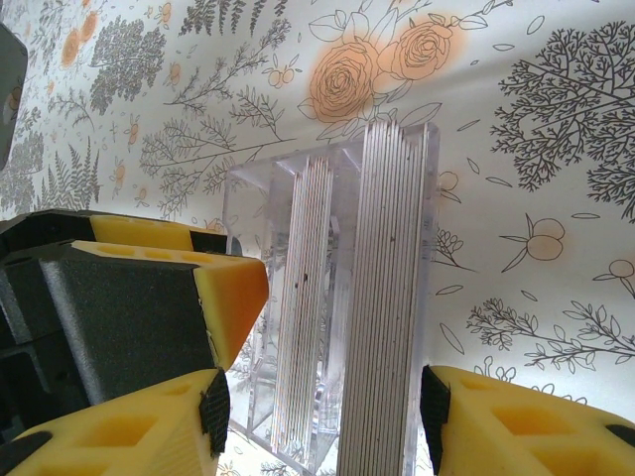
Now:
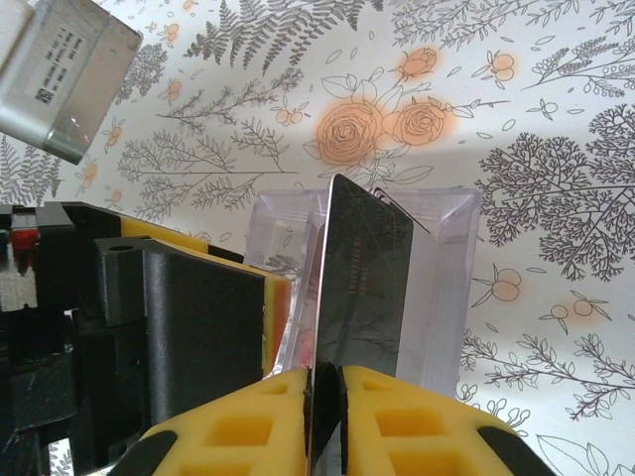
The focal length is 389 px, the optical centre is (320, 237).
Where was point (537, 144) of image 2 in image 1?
[577, 42]
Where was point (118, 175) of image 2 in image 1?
[141, 172]
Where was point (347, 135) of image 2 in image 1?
[342, 84]
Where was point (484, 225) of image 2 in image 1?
[511, 166]
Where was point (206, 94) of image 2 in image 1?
[203, 71]
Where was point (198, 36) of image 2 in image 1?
[189, 9]
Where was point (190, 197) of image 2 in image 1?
[201, 184]
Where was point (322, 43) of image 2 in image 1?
out of view
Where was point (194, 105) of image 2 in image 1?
[194, 85]
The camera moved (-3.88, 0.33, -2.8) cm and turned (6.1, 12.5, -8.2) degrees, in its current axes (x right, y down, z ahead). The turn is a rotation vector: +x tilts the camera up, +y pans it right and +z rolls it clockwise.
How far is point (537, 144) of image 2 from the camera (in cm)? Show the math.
Same point in image 1: (577, 42)
Lens distortion: small
Corrected for the turn = (577, 42) rotated by (-6.1, -12.5, 8.2) degrees = (480, 136)
Parallax in x = 480 − 537 = -57 px
Pixels from centre = 480 − 320 = 160 px
Depth = (focal length × move right − pixels from centre × move ahead) / parallax = (389 × (-3.88) − 160 × (-2.8)) / (-57) = (-1509.32 − (-448)) / (-57) = -1061.32 / (-57) = 18.6 cm
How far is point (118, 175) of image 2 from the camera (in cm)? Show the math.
Same point in image 1: (141, 172)
Lens distortion: small
Corrected for the turn = (141, 172) rotated by (-6.1, -12.5, 8.2) degrees = (39, 174)
Parallax in x = 39 − 118 = -79 px
Pixels from centre = 39 − 320 = -281 px
Depth = (focal length × move right − pixels from centre × move ahead) / parallax = (389 × (-3.88) − (-281) × (-2.8)) / (-79) = (-1509.32 − 786.8) / (-79) = -2296.12 / (-79) = 29.1 cm
